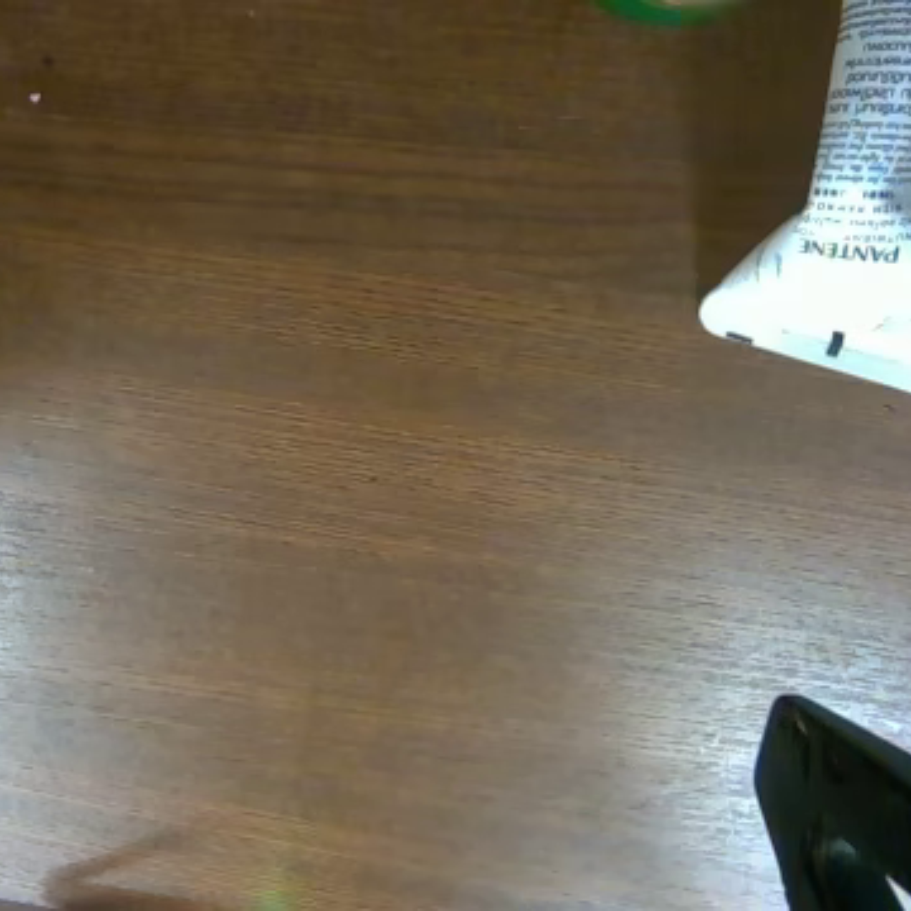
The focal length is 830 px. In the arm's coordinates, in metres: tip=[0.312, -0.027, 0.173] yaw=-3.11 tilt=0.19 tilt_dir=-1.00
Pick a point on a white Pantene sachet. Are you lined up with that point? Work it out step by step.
White Pantene sachet: at (859, 292)
Going straight down, the gripper lands at: (412, 398)
Error right in the image ≈ 0.112 m
Error up in the image ≈ 0.040 m
Image right, in the arm's axes = (cos(yaw), sin(yaw)) = (cos(-3.11), sin(-3.11)) = (-1.000, -0.032)
Image up, in the arm's axes = (-sin(yaw), cos(yaw)) = (0.032, -1.000)
Move = error right * image right + error up * image up = 0.112 * (-1.000, -0.032) + 0.040 * (0.032, -1.000) = (-0.111, -0.044) m
Goal = tip + move = (0.312, -0.027) + (-0.111, -0.044) = (0.201, -0.071) m
Distance to move = sqrt((-0.111)^2 + (-0.044)^2) = 0.119 m
Lined up (within 0.02 m)? 0.119 >= 0.02, so no
